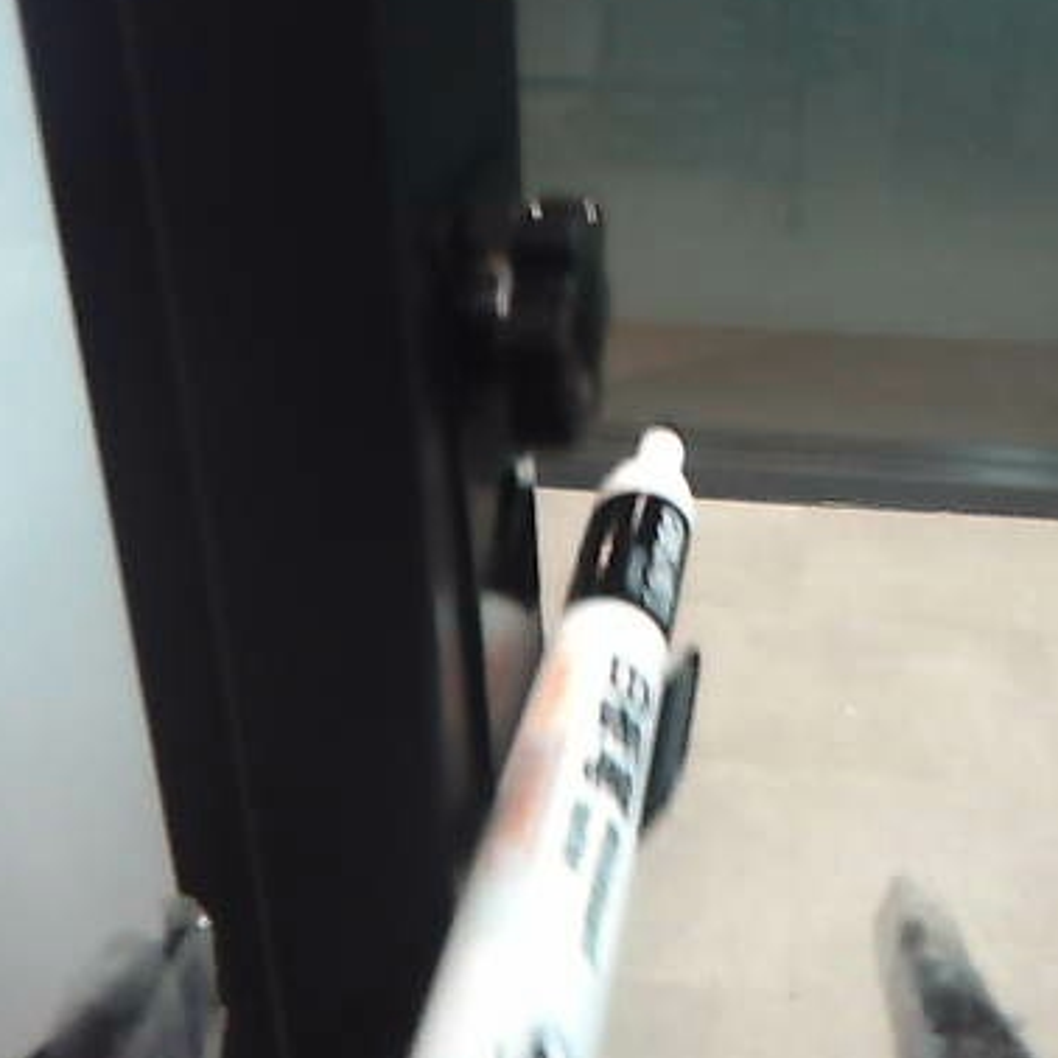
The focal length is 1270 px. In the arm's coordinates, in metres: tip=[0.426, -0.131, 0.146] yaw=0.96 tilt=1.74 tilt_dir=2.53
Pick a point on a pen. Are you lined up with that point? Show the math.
Pen: at (575, 818)
Spot straight below the gripper: (551, 997)
Error right in the image ≈ 0.000 m
Error up in the image ≈ 0.019 m
Image right, in the arm's axes = (cos(yaw), sin(yaw)) = (cos(0.96), sin(0.96)) = (0.574, 0.819)
Image up, in the arm's axes = (-sin(yaw), cos(yaw)) = (-0.819, 0.574)
Move = error right × image right + error up × image up = 0.000 × (0.574, 0.819) + 0.019 × (-0.819, 0.574) = (-0.016, 0.011) m
New position = tip + move = (0.426, -0.131) + (-0.016, 0.011) = (0.410, -0.120) m
Distance to move = √((-0.016)² + 0.011²) = 0.019 m
Lined up (within 0.02 m)? 0.019 < 0.02, so yes
